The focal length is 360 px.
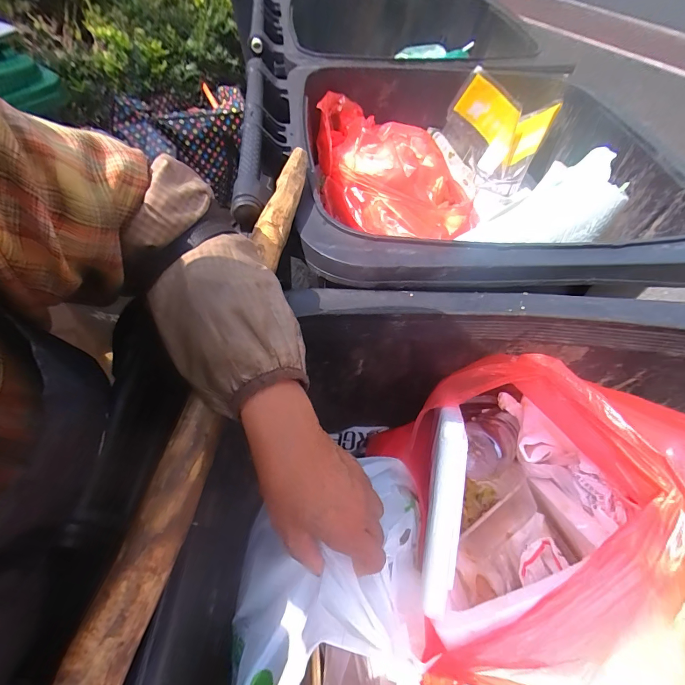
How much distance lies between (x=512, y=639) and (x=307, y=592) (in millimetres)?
146

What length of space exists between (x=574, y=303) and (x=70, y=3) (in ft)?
7.645

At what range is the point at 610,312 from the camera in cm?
37.7

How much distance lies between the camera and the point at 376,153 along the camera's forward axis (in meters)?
0.595

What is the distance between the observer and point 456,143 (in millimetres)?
783

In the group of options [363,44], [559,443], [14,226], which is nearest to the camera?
[14,226]

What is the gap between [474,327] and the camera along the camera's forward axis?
0.395 metres

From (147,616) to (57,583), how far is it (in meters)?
0.067

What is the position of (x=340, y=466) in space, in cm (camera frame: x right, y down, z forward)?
(-0.1, 8.9, 26.1)

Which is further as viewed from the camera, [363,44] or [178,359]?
[363,44]

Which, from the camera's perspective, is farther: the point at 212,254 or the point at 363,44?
the point at 363,44

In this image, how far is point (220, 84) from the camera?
1537 mm

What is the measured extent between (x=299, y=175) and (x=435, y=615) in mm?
437

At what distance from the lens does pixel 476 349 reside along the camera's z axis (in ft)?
1.413

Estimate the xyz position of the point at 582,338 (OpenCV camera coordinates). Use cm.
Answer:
(26.7, -0.5, 40.0)

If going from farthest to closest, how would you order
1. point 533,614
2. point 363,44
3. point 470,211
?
point 363,44 > point 470,211 > point 533,614

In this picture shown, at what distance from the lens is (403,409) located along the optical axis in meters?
0.563

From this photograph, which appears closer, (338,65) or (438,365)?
(438,365)

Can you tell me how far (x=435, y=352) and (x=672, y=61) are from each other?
4.725 feet

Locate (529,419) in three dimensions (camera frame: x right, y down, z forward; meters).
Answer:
(0.216, 0.089, 0.418)

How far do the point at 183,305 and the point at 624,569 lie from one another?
34.3 centimetres

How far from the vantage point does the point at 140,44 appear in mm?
1407

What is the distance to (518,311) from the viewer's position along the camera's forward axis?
380mm
